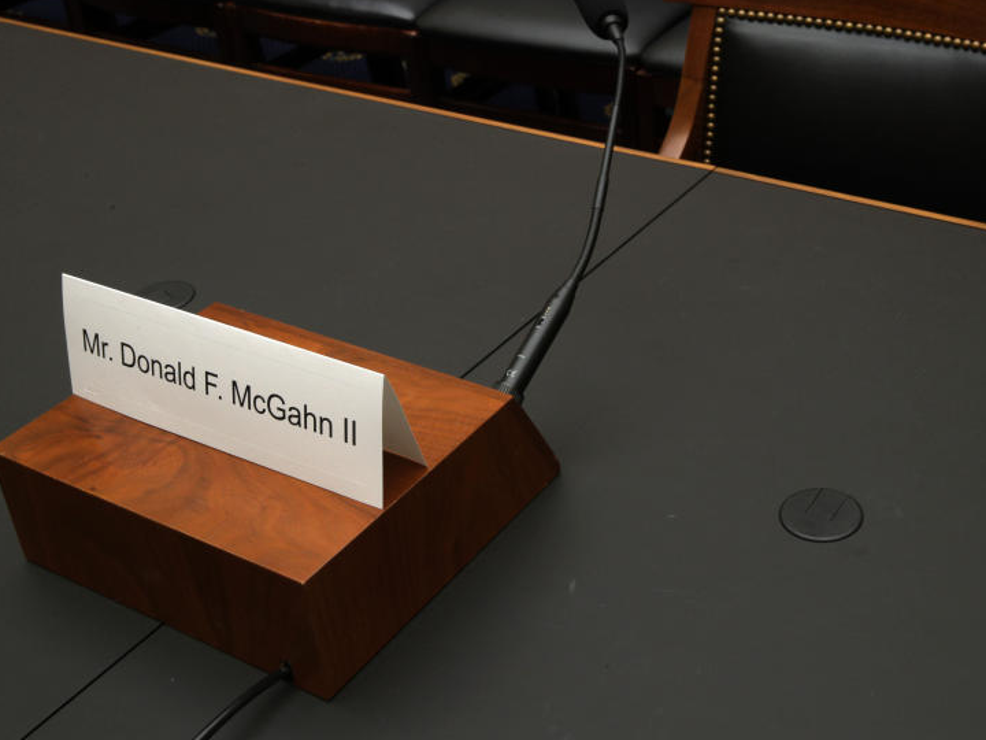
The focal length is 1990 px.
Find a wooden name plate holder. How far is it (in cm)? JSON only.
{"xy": [274, 522], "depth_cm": 145.8}
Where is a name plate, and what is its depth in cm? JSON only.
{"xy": [236, 389], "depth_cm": 149.4}
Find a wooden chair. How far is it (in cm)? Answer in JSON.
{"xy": [892, 63], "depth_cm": 210.7}
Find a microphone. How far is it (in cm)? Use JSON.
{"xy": [559, 306], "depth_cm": 167.5}
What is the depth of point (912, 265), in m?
1.855
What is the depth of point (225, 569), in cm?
144.5
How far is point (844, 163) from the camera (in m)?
2.151
